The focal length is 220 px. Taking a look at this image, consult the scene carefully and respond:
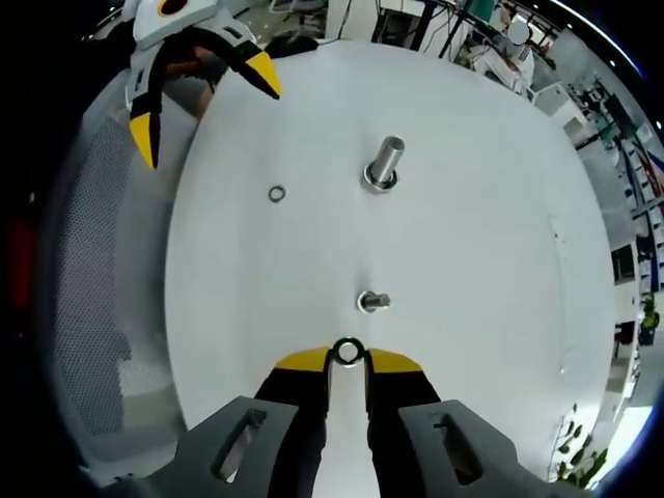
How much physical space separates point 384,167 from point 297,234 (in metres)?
0.101

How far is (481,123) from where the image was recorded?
0.284 meters

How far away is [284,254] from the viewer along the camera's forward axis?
7.69 inches

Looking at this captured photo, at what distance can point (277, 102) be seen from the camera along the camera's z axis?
9.51 inches

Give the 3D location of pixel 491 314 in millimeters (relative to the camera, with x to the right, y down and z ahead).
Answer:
(174, 70, 204)

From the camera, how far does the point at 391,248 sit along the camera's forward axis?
20.7 centimetres

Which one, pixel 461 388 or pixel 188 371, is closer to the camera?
pixel 188 371

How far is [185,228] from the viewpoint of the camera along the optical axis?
0.623 feet

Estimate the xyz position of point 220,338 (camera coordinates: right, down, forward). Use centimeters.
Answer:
(-11.0, 7.8, 17.1)

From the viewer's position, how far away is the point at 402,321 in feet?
0.631

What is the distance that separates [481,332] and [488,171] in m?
0.223

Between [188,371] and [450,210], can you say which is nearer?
[188,371]

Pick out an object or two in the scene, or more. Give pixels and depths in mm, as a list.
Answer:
- small washer [350,352]: 123 mm
- small bolt [372,301]: 172 mm

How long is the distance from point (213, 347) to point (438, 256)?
0.784ft

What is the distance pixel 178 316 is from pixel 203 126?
24.7 centimetres

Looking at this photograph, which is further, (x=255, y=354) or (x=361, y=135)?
(x=361, y=135)

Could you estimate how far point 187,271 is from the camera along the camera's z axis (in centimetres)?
18.1

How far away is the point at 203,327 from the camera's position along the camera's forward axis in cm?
17.1
